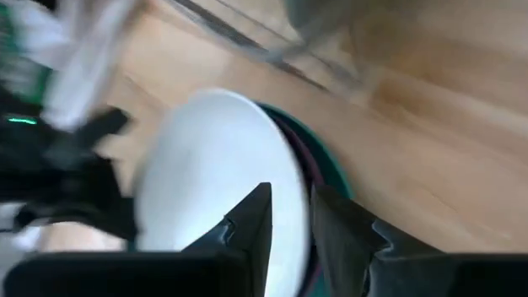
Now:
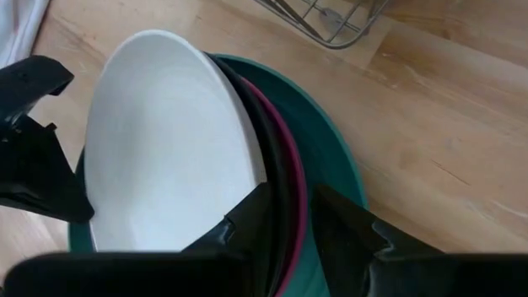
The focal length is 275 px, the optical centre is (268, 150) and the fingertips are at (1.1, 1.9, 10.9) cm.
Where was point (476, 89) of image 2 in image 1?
[456, 124]
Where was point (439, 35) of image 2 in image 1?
[422, 79]
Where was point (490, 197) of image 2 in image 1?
[480, 222]
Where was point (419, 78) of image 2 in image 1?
[410, 115]
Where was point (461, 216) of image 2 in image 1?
[453, 237]
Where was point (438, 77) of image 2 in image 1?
[424, 114]
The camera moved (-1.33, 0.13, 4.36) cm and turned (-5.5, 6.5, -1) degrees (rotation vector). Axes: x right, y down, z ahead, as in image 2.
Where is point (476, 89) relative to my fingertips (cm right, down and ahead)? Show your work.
Match in image 1: (456, 124)
Lens distortion: small
With the camera's turn undone = (456, 124) rotated by (5.5, -6.5, 1) degrees = (416, 103)
Shift in x = 416 - 476 = -60 px
Pixels from centre = 416 - 268 = 148 px
Depth = (focal length * move right - pixels from centre * move ahead) / shift = (275 * (-1.33) - 148 * 4.36) / (-60) = (-365.75 - 645.28) / (-60) = -1011.03 / (-60) = 16.9 cm
Right of the camera ~ 13.0 cm
Down from the camera ~ -3.8 cm
From the fingertips = (right, down, depth) - fingertips = (13.0, -3.8, 16.9) - (1.1, 1.9, 10.9) = (11.9, -5.7, 6.0) cm
If I closed now, would that point be between the fingertips? no
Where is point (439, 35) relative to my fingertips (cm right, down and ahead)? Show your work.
Match in image 1: (422, 79)
Lens distortion: small
With the camera's turn undone = (422, 79) rotated by (5.5, -6.5, 1) degrees = (388, 57)
Shift in x = 388 - 439 = -51 px
Pixels from centre = 388 - 268 = 120 px
Depth = (focal length * move right - pixels from centre * move ahead) / shift = (275 * (-1.33) - 120 * 4.36) / (-51) = (-365.75 - 523.2) / (-51) = -888.95 / (-51) = 17.4 cm
Right of the camera ~ 11.0 cm
Down from the camera ~ -7.4 cm
From the fingertips = (right, down, depth) - fingertips = (11.0, -7.4, 17.4) - (1.1, 1.9, 10.9) = (9.9, -9.3, 6.5) cm
If I closed now, would that point be between the fingertips? no
